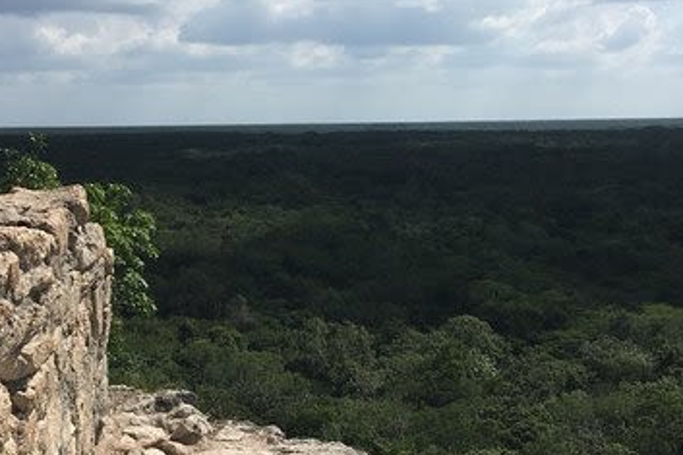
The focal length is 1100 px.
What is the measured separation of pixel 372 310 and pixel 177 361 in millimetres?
14440

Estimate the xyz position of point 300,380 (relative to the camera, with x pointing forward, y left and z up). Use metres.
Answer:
(37.90, 1.41, -5.28)

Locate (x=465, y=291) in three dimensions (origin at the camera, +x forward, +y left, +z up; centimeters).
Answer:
(5421, -608, -315)

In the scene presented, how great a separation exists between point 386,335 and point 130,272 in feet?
112

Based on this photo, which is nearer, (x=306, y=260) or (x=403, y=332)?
(x=403, y=332)

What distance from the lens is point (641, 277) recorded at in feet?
195

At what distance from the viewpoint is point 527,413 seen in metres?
36.4

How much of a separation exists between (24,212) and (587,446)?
99.0ft

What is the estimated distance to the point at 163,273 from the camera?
52024mm

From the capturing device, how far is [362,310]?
50.9 metres

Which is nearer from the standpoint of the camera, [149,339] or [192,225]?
[149,339]

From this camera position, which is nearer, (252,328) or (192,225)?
(252,328)

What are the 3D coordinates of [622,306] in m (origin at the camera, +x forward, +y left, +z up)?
(53.12, -13.47, -3.82)

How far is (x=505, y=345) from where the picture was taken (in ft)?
153

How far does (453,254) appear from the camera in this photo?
6244cm

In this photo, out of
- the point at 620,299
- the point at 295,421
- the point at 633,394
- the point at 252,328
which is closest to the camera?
the point at 295,421

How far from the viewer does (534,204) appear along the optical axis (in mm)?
78250

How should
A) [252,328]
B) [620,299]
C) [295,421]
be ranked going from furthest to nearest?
[620,299]
[252,328]
[295,421]

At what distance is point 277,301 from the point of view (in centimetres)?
5079

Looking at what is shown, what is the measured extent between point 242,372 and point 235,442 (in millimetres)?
27975

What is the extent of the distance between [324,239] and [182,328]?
20371mm

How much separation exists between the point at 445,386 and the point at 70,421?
113 feet

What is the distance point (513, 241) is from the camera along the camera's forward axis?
67.0 meters
